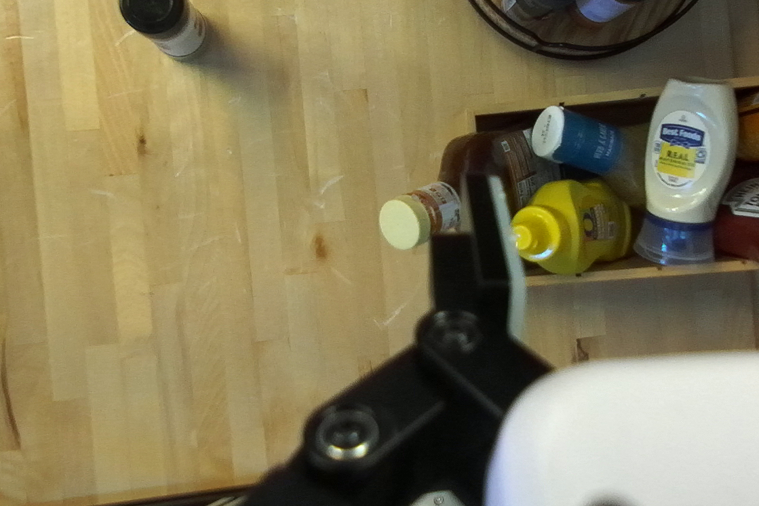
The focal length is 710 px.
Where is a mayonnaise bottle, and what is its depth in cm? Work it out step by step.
Location: (693, 121)
Edge pixels: (676, 263), (700, 78)
Size in the image = √((700 - 676)² + (263 - 78)²) = 187 px
Physical size ≈ 13.8 cm
Distance = focal length · physical size / size in the image = 710 · 13.8 / 187 = 52.4 cm
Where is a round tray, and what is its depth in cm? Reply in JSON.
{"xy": [557, 37], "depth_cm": 61.5}
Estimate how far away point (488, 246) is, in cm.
13.5
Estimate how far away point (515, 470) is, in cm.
8.2
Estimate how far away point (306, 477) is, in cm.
9.9
